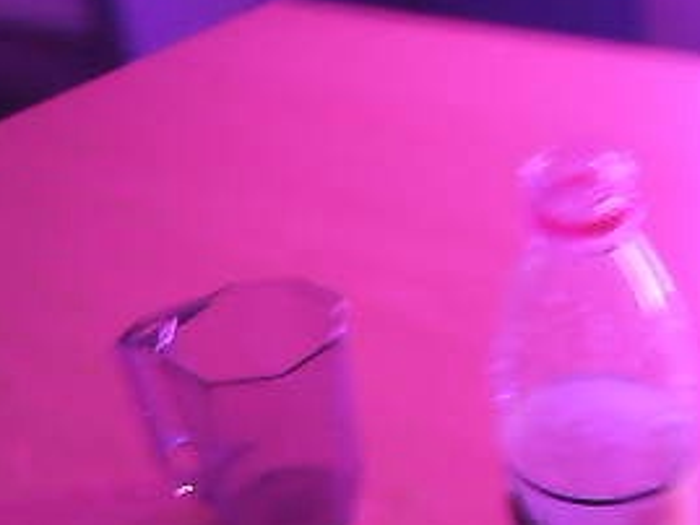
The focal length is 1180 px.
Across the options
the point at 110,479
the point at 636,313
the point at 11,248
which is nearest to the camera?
the point at 636,313

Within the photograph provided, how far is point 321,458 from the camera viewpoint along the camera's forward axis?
515mm

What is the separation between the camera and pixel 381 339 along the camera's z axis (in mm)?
675

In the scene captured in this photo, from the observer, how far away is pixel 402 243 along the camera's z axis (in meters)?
0.77

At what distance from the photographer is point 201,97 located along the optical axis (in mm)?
1038

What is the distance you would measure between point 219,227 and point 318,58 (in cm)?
31.2

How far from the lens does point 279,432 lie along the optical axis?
1.631 feet

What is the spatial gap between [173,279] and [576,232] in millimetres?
470

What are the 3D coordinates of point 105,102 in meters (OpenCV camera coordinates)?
(-0.213, -0.141, 1.058)

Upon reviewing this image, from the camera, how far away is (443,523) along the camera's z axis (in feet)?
1.77

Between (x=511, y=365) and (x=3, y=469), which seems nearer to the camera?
(x=511, y=365)

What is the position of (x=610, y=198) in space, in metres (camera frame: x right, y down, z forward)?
(0.075, -0.018, 0.334)

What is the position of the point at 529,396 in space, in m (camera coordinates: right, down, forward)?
(0.054, 0.040, 0.351)

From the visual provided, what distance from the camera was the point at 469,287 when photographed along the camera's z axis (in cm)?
70.6

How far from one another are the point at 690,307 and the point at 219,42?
642 mm

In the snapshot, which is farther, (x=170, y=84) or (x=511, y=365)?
(x=170, y=84)

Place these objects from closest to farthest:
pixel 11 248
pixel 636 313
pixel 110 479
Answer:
pixel 636 313 → pixel 110 479 → pixel 11 248

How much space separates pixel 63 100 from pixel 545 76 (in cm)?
43.0

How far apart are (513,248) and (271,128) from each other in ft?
0.96

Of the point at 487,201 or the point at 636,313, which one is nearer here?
the point at 636,313

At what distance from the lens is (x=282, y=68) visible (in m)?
1.07

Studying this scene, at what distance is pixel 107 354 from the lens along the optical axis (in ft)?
2.31
